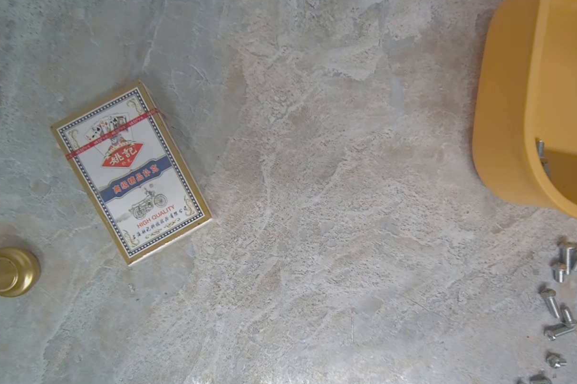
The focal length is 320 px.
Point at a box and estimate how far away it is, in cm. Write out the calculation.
Location: (114, 140)
Edge pixels: (90, 195), (177, 149)
Apparent span = √((177 − 90)² + (195 − 149)²) = 98 px
Actual span ≈ 5.6 cm
Depth = focal length × actual span ÷ apparent span = 320 × 5.6 ÷ 98 = 18.3 cm
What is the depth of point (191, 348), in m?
0.215
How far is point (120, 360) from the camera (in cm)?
21.1
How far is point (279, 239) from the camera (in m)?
0.218
